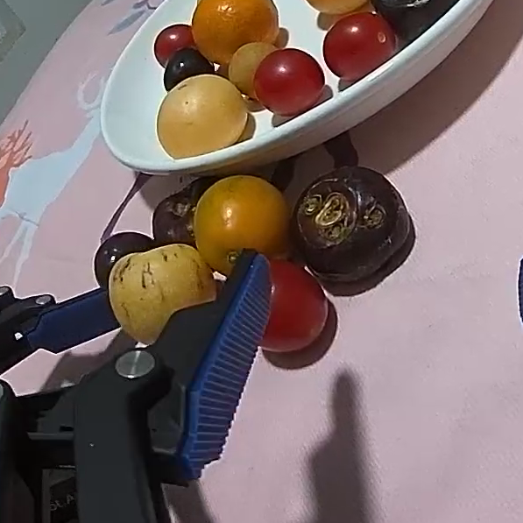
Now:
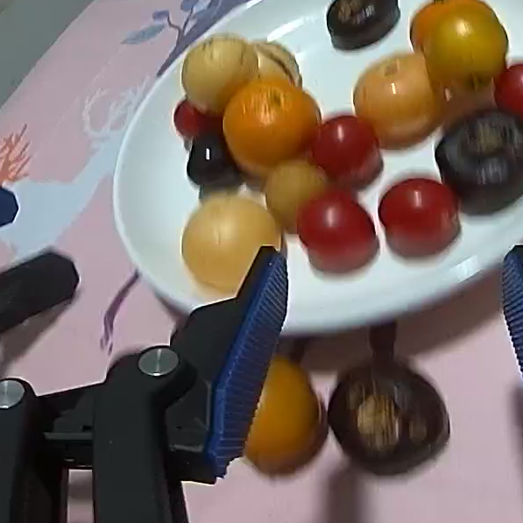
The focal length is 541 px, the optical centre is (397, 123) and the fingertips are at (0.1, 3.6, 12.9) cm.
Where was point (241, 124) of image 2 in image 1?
[203, 18]
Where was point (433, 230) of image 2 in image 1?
[371, 53]
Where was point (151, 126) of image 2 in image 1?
[132, 65]
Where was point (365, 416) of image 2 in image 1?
[323, 212]
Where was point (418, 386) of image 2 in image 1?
[371, 178]
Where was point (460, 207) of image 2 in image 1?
[395, 33]
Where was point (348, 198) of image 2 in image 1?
[296, 51]
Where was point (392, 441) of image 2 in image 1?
[349, 229]
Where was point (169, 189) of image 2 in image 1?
[148, 102]
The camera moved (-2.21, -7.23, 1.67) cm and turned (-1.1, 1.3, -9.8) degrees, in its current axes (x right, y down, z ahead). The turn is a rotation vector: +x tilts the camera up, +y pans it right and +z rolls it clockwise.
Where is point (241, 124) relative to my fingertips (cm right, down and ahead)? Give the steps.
In image 1: (203, 18)
Lens distortion: large, but it has little effect on this depth
Corrected for the turn = (203, 18) rotated by (1.1, -1.3, 9.8) degrees = (210, -27)
Parallax in y = -27 - 124 = -151 px
Pixels from centre = -27 - 123 = -150 px
Depth = (focal length * move down - pixels from centre * move ahead) / parallax = (541 * (-7.23) - (-150) * 1.67) / (-151) = (-3911.43 - (-250.5)) / (-151) = -3660.93 / (-151) = 24.2 cm
Right of the camera: about -7.2 cm
Down from the camera: about 0.1 cm
Offset = (right, down, depth) - fingertips = (-7.2, 0.1, 24.2) - (0.1, 3.6, 12.9) = (-7.3, -3.5, 11.3) cm
Would closing now pinch that exact spot? no
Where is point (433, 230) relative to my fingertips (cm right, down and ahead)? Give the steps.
In image 1: (371, 53)
Lens distortion: small
Corrected for the turn = (371, 53) rotated by (1.1, -1.3, 9.8) degrees = (372, 38)
Parallax in y = 38 - 230 = -192 px
Pixels from centre = 38 - 123 = -85 px
Depth = (focal length * move down - pixels from centre * move ahead) / parallax = (541 * (-7.23) - (-85) * 1.67) / (-192) = (-3911.43 - (-141.95)) / (-192) = -3769.48 / (-192) = 19.6 cm
Right of the camera = (x - centre x) * depth / focal length = (433 - 397) * 19.6 / 541 = 1.3 cm
Down from the camera = (y - centre y) * depth / focal length = (230 - 123) * 19.6 / 541 = 3.9 cm
Offset = (right, down, depth) - fingertips = (1.3, 3.9, 19.6) - (0.1, 3.6, 12.9) = (1.2, 0.3, 6.7) cm
Would closing now pinch that exact spot? no
